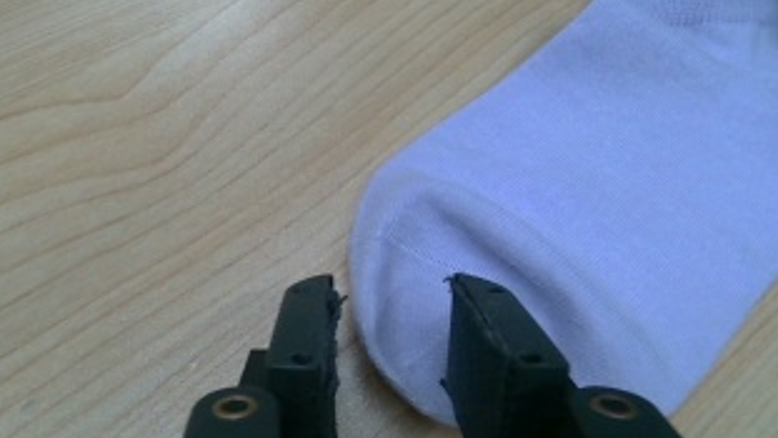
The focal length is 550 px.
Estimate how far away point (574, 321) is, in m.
0.113
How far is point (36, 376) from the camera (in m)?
0.108
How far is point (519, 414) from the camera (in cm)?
7.2
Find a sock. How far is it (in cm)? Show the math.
Pixel: (626, 186)
Edges: (486, 92), (747, 311)
Size in the image = sqrt((747 - 486)^2 + (311 - 92)^2) = 341 px
Actual size ≈ 8.1 cm
Depth = focal length * actual size / size in the image = 550 * 8.1 / 341 = 13.1 cm
